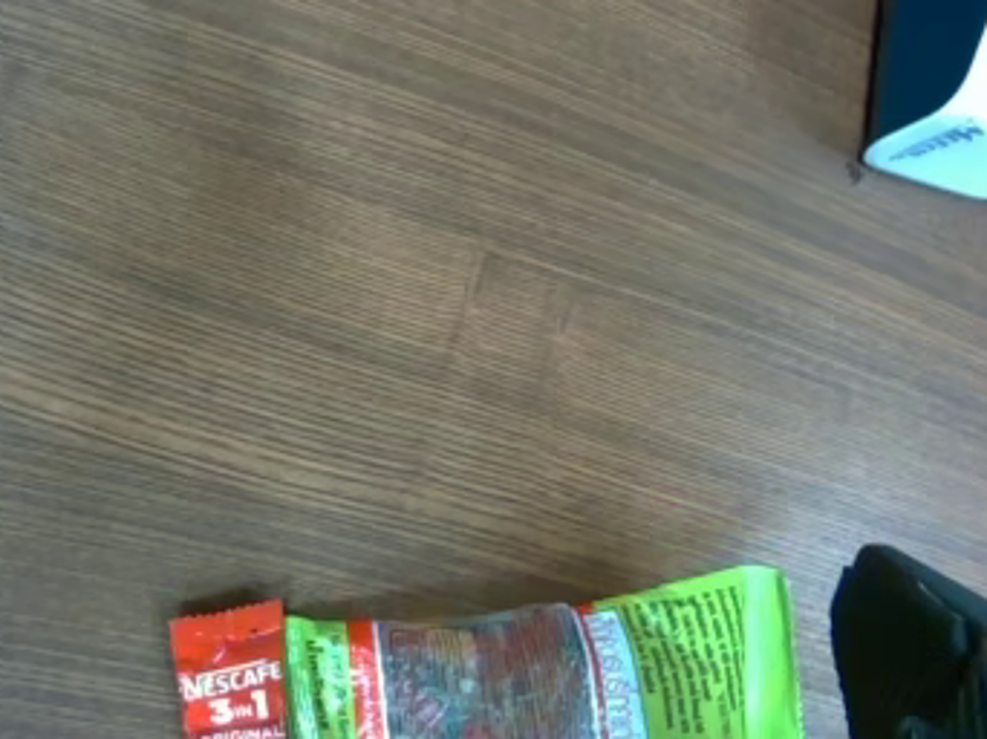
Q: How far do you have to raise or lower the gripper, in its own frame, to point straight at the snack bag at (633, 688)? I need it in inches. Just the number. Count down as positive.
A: 6.7
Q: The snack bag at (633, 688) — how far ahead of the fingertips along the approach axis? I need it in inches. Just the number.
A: 5.1
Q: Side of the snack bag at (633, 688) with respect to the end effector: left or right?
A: right
